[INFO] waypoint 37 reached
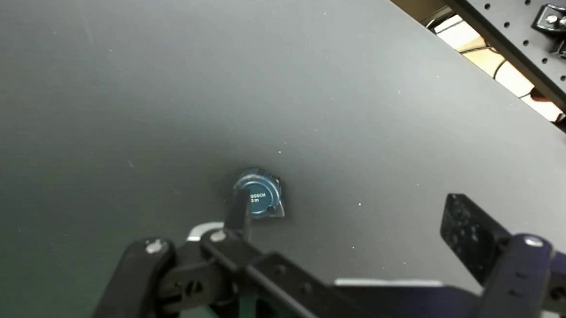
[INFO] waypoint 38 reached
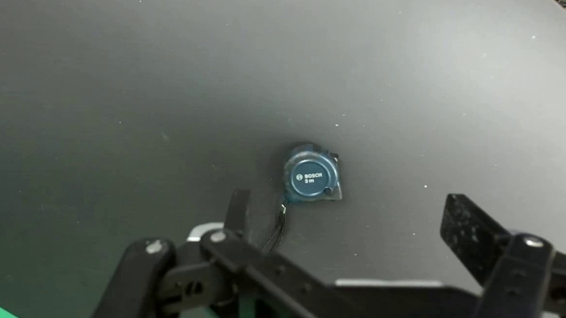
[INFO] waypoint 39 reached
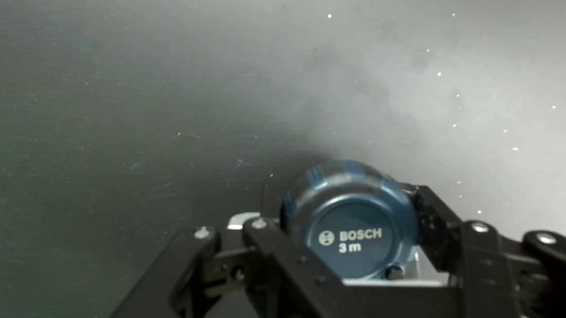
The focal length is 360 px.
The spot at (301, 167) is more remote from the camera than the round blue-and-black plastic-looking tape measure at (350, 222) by 46 mm.
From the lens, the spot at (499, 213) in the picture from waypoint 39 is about 204 mm away.
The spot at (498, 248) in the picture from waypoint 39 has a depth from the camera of 106 mm.
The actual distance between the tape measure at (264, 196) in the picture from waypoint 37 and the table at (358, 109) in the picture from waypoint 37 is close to 156 mm.
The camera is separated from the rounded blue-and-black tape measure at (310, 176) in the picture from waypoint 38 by 374 mm.
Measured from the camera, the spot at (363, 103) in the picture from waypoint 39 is 190 mm away.
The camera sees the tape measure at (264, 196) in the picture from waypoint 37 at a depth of 427 mm.
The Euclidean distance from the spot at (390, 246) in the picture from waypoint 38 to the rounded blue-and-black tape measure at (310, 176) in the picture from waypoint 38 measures 141 mm.
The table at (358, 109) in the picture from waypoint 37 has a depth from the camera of 435 mm.
